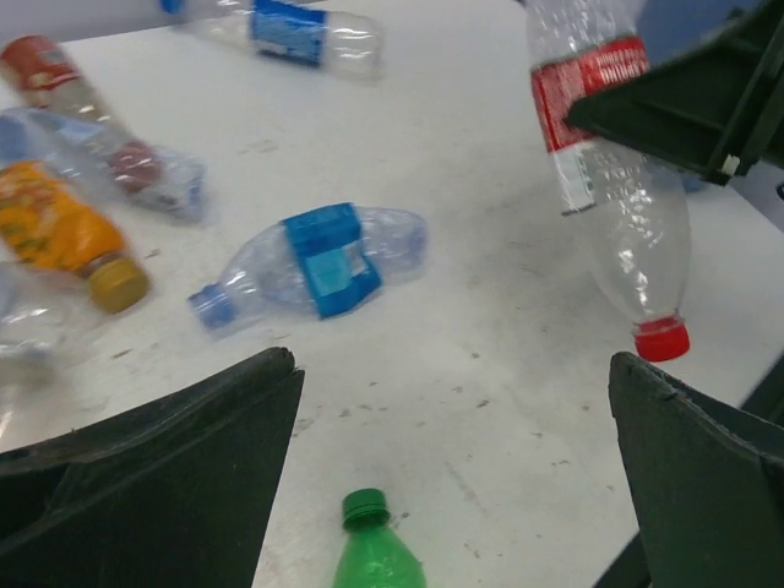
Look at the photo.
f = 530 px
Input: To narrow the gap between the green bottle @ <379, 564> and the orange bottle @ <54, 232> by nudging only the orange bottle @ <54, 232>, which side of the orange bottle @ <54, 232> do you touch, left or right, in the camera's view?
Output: left
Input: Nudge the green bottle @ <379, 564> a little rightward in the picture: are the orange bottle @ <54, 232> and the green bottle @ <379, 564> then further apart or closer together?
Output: further apart
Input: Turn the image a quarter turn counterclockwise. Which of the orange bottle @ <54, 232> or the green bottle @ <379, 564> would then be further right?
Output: the green bottle
